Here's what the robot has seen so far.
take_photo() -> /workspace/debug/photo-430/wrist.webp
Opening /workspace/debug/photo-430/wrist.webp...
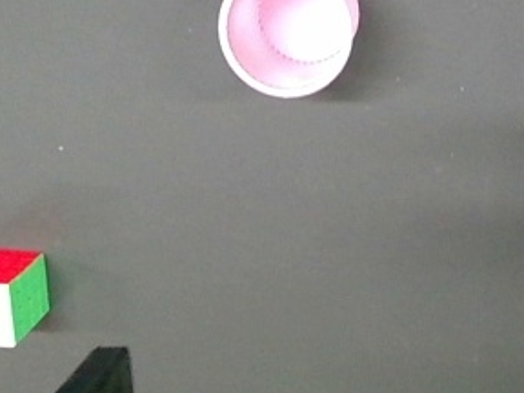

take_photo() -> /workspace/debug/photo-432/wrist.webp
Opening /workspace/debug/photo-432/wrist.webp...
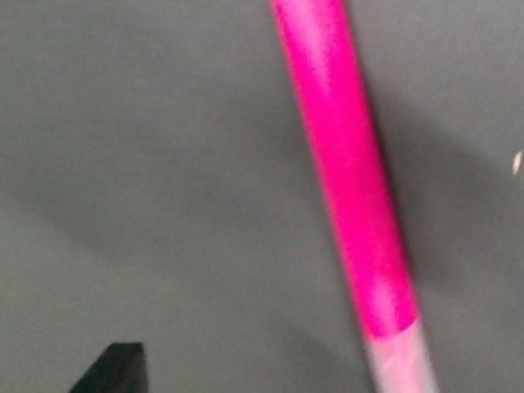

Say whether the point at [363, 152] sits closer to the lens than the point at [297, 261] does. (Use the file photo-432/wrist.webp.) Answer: yep
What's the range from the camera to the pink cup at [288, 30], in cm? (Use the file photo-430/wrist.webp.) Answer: 54.5 centimetres
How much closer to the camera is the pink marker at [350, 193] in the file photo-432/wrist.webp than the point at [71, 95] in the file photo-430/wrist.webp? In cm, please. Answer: 44.0 centimetres
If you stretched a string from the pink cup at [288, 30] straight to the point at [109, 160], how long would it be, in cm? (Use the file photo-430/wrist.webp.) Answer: 19.5 centimetres
